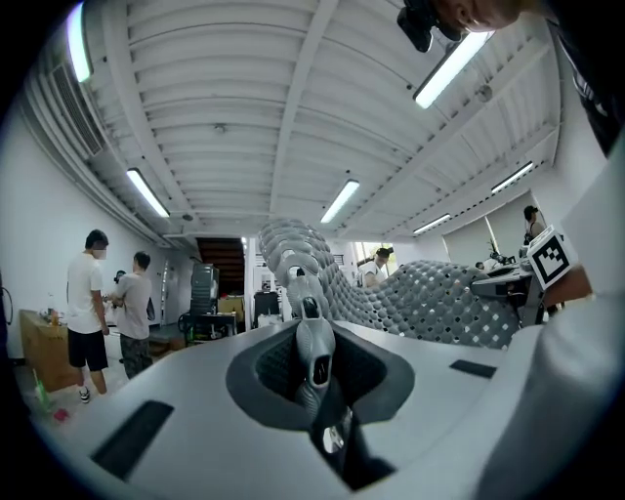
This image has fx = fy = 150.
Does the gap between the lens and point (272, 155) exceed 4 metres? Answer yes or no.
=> no
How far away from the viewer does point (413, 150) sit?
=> 159.7 centimetres
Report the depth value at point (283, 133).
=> 126.6 centimetres
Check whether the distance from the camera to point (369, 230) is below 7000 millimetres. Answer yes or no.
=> yes
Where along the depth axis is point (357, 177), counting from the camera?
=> 212.7 centimetres
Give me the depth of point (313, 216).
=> 320.0 centimetres
